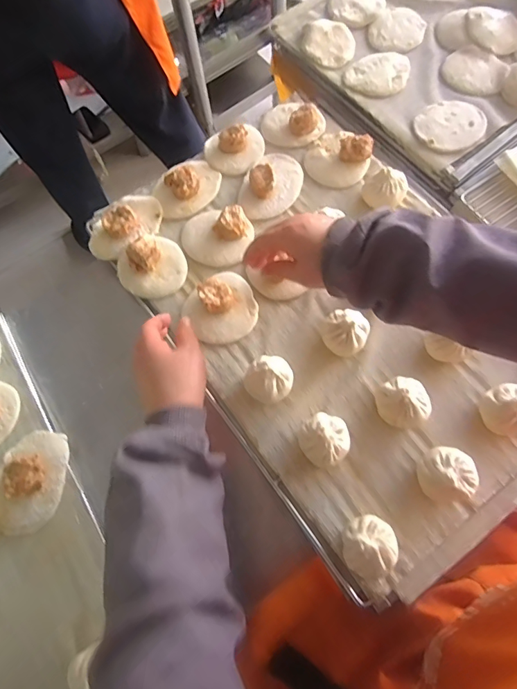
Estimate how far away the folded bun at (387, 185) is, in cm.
57.3
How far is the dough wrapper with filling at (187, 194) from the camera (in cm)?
60.5
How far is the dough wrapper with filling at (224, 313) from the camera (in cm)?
53.3
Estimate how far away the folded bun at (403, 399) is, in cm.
47.6
